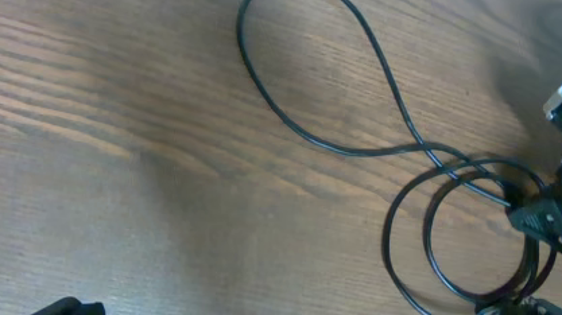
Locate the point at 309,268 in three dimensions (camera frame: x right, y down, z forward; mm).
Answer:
(22, 85, 334)

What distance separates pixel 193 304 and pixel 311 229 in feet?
0.340

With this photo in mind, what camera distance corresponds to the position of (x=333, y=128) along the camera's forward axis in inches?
14.43

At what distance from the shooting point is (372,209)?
358 mm

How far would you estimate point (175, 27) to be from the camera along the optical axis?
0.354 meters

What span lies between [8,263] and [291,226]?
19.1 cm

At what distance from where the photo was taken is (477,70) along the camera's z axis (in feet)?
1.379

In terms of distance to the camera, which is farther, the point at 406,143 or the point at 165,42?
the point at 406,143

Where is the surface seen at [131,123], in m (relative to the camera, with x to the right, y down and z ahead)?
(-0.109, -0.025, 0.328)

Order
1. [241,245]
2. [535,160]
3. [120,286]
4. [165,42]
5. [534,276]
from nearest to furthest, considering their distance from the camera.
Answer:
[120,286] < [241,245] < [165,42] < [534,276] < [535,160]

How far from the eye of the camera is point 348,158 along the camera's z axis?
1.193 ft

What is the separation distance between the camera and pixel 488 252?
1.232ft

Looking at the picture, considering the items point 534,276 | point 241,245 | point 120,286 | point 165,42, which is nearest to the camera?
point 120,286

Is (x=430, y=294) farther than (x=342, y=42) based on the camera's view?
No

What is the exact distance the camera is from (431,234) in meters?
0.366

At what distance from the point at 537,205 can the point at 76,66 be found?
14.58 inches

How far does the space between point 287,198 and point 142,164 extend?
0.111 m

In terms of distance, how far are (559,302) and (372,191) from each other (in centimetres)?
20.8

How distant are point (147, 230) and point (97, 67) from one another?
126 millimetres

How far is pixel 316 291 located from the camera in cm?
33.1

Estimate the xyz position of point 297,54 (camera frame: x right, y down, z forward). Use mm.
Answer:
(14, -87, 375)

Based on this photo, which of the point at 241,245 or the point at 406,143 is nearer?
the point at 241,245

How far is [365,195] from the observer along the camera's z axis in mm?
359
